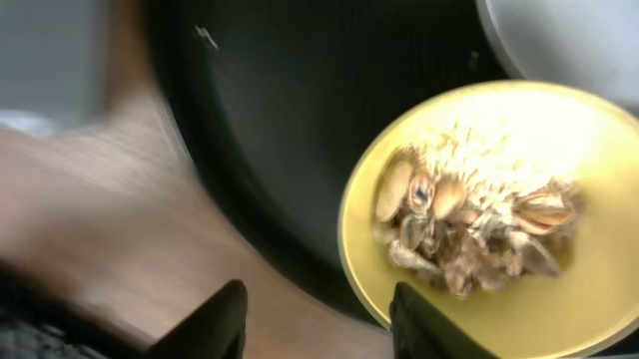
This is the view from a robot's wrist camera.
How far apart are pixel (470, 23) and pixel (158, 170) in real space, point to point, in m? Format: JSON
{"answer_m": 0.212}
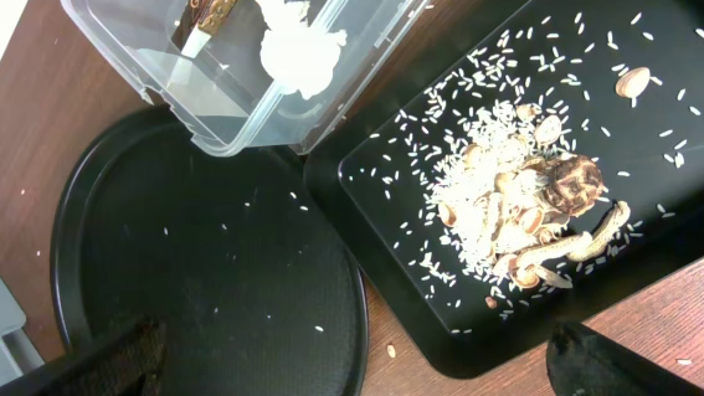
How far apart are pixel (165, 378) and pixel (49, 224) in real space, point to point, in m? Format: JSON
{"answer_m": 0.227}
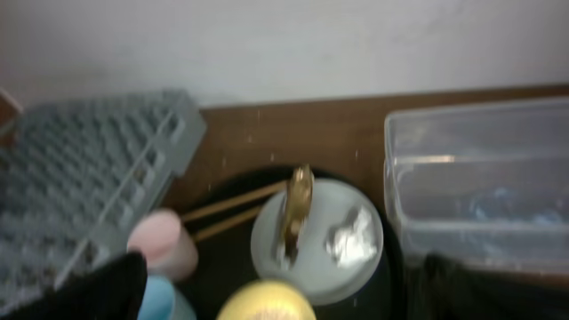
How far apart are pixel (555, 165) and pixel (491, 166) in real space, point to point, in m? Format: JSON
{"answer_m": 0.078}
